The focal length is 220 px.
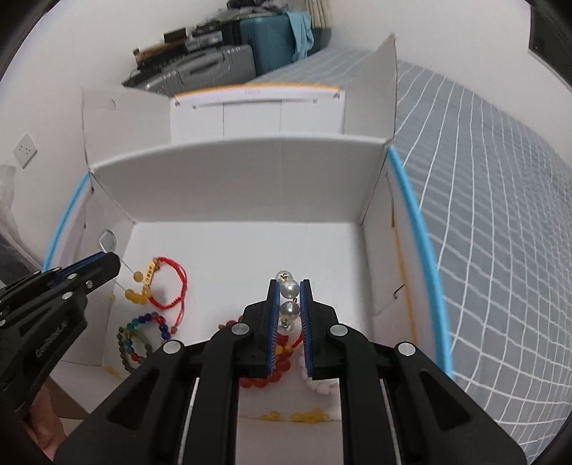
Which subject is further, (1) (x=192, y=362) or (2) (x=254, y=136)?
(2) (x=254, y=136)

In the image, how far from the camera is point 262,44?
1.941 feet

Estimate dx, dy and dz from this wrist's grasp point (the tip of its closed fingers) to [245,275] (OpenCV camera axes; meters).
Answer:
(-0.051, 0.008, 0.101)

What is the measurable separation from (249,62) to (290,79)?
0.619 feet

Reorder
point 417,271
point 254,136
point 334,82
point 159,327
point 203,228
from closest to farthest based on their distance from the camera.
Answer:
1. point 417,271
2. point 254,136
3. point 159,327
4. point 203,228
5. point 334,82

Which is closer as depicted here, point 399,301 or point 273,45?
point 399,301

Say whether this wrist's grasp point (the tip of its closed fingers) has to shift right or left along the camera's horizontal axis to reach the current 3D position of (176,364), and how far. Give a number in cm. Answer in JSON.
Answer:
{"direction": "left", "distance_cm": 3.8}

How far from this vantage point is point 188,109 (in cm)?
34.5

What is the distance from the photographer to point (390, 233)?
6.54 inches

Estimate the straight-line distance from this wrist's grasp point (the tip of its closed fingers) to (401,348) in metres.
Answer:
0.077

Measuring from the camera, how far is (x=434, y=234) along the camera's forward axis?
0.251m

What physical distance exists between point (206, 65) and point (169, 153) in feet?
1.924

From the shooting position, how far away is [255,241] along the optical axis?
252 millimetres

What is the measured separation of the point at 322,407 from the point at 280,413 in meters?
0.038

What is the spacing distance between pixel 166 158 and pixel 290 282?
16.3 centimetres

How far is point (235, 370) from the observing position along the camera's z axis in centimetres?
6.1

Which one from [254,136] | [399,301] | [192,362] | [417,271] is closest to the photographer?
[192,362]

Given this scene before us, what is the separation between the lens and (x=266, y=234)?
256 millimetres

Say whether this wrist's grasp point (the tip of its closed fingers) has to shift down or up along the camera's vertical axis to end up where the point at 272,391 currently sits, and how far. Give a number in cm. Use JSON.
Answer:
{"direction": "down", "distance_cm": 10.9}

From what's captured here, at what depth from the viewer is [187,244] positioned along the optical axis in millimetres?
251

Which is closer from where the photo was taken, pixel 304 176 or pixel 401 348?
pixel 401 348

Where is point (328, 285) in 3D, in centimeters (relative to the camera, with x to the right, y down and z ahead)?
(3.7, 5.4, 22.0)

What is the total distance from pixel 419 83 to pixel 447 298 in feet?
2.615

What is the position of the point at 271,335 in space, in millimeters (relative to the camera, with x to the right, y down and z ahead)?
(-8, 38, 75)

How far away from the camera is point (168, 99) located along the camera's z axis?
32.7 cm

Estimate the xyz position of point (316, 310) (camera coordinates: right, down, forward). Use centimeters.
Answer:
(1.0, 3.3, 9.1)

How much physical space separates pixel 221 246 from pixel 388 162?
0.197 meters
